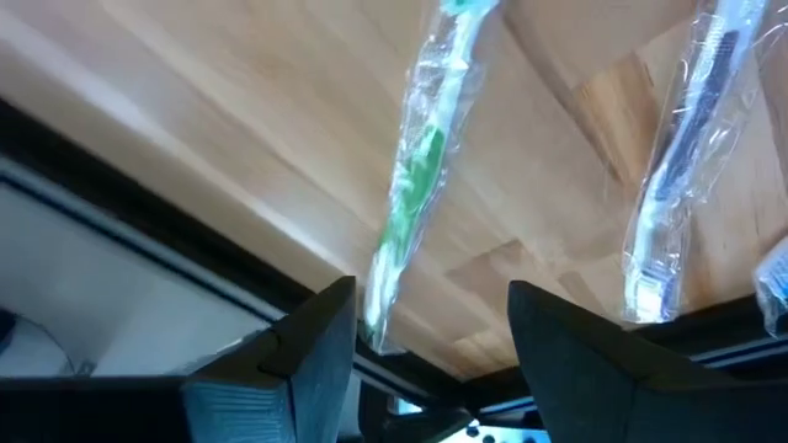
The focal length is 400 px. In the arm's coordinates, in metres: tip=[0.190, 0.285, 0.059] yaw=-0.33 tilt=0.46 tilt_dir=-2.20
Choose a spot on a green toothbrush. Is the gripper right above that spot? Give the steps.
Green toothbrush: pixel (419, 185)
Spot straight below the gripper: (445, 184)
Error right in the picture: about -0.009 m
Error up in the picture: about 0.002 m
Picture right, in the arm's axes = (cos(yaw), sin(yaw)) = (cos(-0.33), sin(-0.33)) = (0.946, -0.324)
Picture up, in the arm's axes = (-sin(yaw), cos(yaw)) = (0.324, 0.946)
Move = error right * picture right + error up * picture up = -0.009 * (0.946, -0.324) + 0.002 * (0.324, 0.946) = (-0.008, 0.005) m
New position = tip + move = (0.190, 0.285) + (-0.008, 0.005) = (0.182, 0.290) m
Distance to move = sqrt((-0.008)^2 + 0.005^2) = 0.009 m
Lined up (within 0.02 m)? 0.009 < 0.02, so yes
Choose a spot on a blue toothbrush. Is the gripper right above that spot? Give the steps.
Blue toothbrush: pixel (677, 185)
Spot straight below the gripper: (445, 184)
Error right in the picture: about 0.079 m
Error up in the picture: about 0.004 m
Picture right, in the arm's axes = (cos(yaw), sin(yaw)) = (cos(-0.33), sin(-0.33)) = (0.946, -0.324)
Picture up, in the arm's axes = (-sin(yaw), cos(yaw)) = (0.324, 0.946)
Move = error right * picture right + error up * picture up = 0.079 * (0.946, -0.324) + 0.004 * (0.324, 0.946) = (0.076, -0.022) m
New position = tip + move = (0.190, 0.285) + (0.076, -0.022) = (0.266, 0.263) m
Distance to move = sqrt(0.076^2 + (-0.022)^2) = 0.079 m
Lined up (within 0.02 m)? 0.079 >= 0.02, so no
